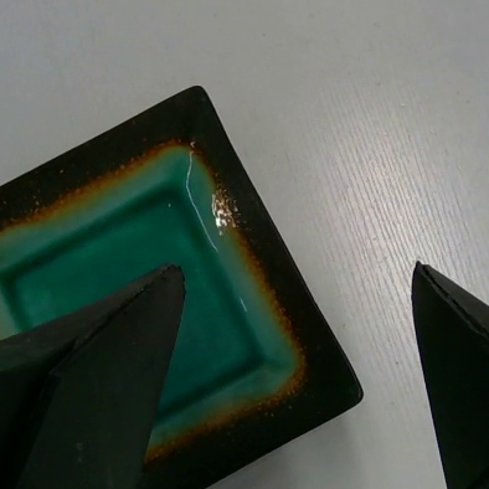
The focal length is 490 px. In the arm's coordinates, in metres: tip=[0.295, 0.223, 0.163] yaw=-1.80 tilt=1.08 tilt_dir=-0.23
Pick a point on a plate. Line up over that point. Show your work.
Plate: pixel (158, 190)
Spot straight below the gripper: (304, 295)
Gap right in the picture: about -0.090 m
Gap up in the picture: about 0.062 m
Picture right, in the arm's axes = (cos(yaw), sin(yaw)) = (cos(-1.80), sin(-1.80)) = (-0.227, -0.974)
Picture up, in the arm's axes = (-sin(yaw), cos(yaw)) = (0.974, -0.227)
Move = gap right * picture right + gap up * picture up = -0.090 * (-0.227, -0.974) + 0.062 * (0.974, -0.227) = (0.081, 0.074) m
Target = tip + move = (0.295, 0.223) + (0.081, 0.074) = (0.376, 0.297) m
Length of the move = sqrt(0.081^2 + 0.074^2) = 0.110 m
Lined up to begin with (within 0.02 m)? 0.110 >= 0.02, so no
